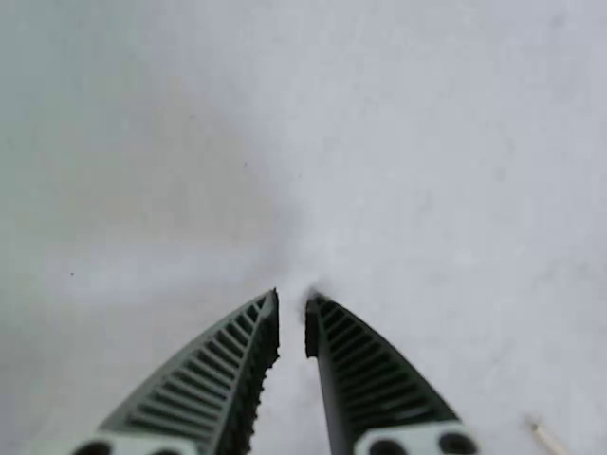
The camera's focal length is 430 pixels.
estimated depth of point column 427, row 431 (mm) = 78
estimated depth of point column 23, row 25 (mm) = 138
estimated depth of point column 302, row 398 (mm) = 153
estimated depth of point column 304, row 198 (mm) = 147
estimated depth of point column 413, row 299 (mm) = 152
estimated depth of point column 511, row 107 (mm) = 148
